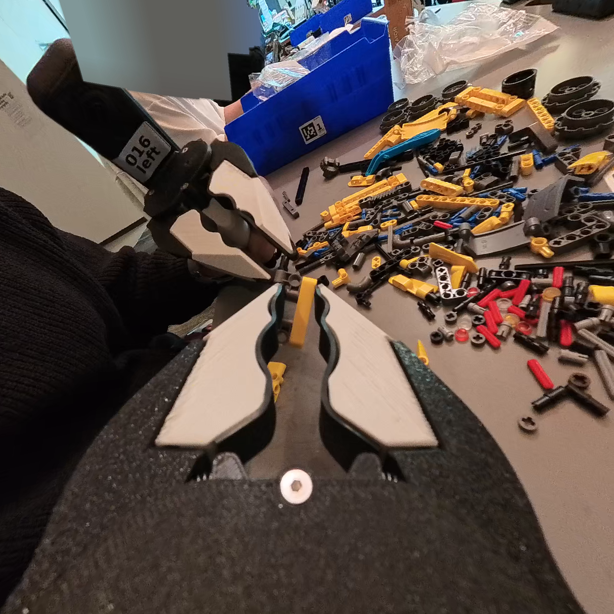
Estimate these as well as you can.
Along the viewing axis, pixel (182, 271) lies beyond pixel (607, 280) by 199 millimeters.
Measured in 3D, the distance from pixel (582, 132) to pixel (551, 166) is 33 millimeters.
From the look of it, pixel (363, 382) is 79 millimeters from the camera.
The distance from the camera to pixel (582, 132) comes out to 228 millimeters.
Seen from the camera, pixel (551, 166) lies at a depth of 231 millimeters.
